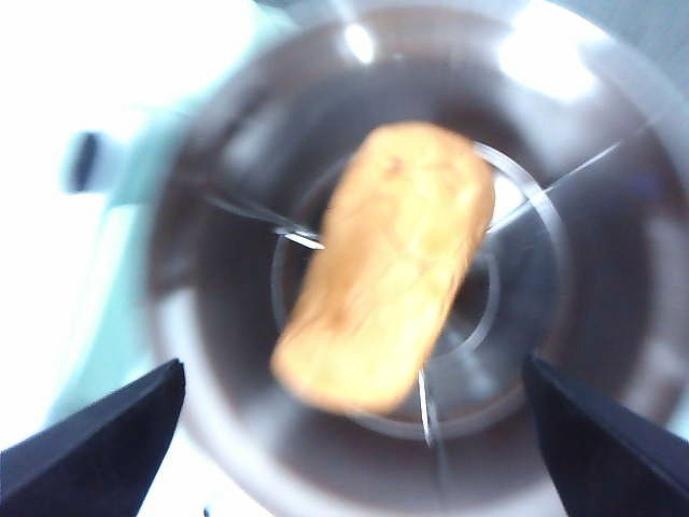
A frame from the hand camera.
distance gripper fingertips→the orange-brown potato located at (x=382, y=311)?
1.9 centimeters
